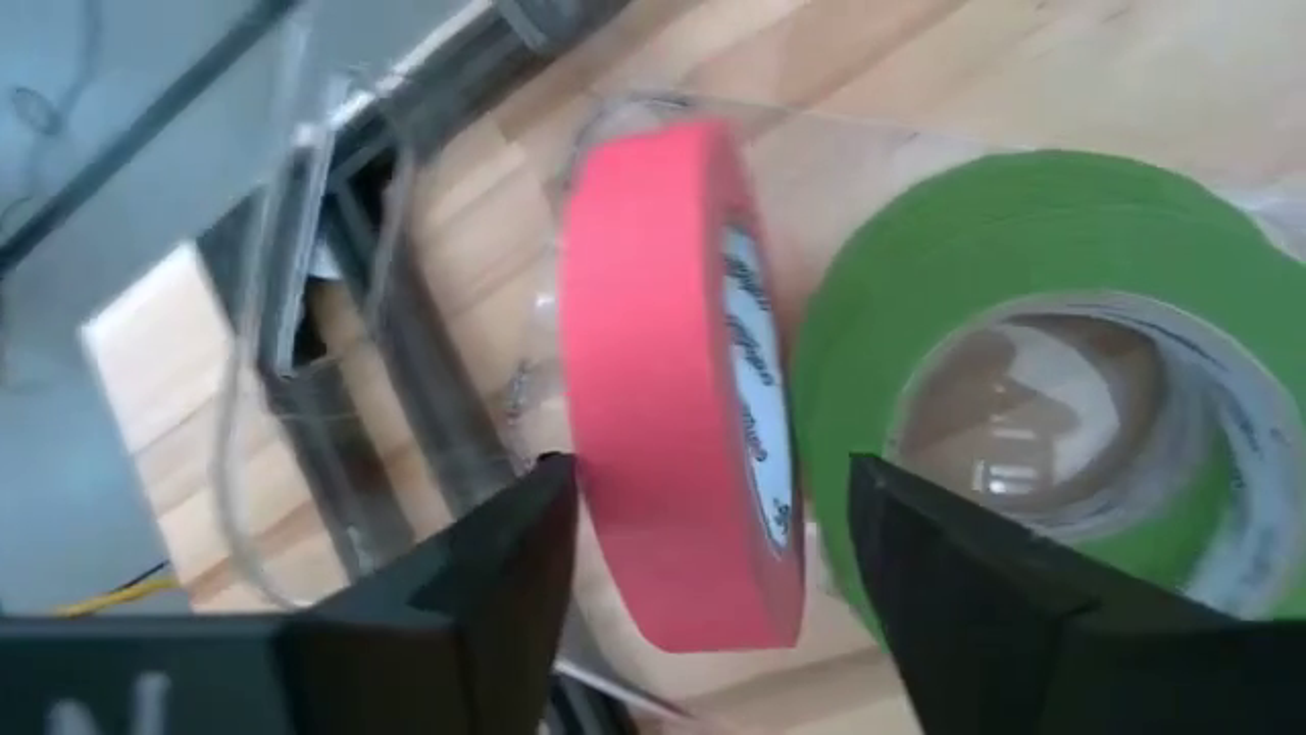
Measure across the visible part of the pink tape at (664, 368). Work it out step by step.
Physical size ~ 9.9 cm
Edges: (638, 132), (712, 651)
Size in the image = sqrt((712 - 638)**2 + (651 - 132)**2) = 524 px
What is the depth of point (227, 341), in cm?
27.8
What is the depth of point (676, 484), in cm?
10.3
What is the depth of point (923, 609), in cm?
8.2
